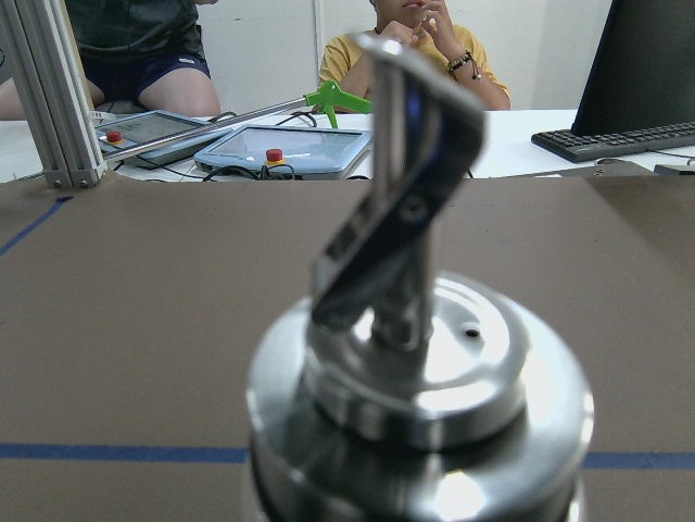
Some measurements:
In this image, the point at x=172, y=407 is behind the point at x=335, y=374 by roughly 17.6 centimetres.
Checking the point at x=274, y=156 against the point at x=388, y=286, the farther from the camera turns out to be the point at x=274, y=156.
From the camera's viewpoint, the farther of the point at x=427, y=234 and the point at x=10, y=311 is the point at x=10, y=311.
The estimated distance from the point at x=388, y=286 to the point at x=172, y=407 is 23.2 centimetres.
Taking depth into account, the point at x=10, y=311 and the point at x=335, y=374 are 37.9 centimetres apart.
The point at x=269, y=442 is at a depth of 13.4 centimetres.
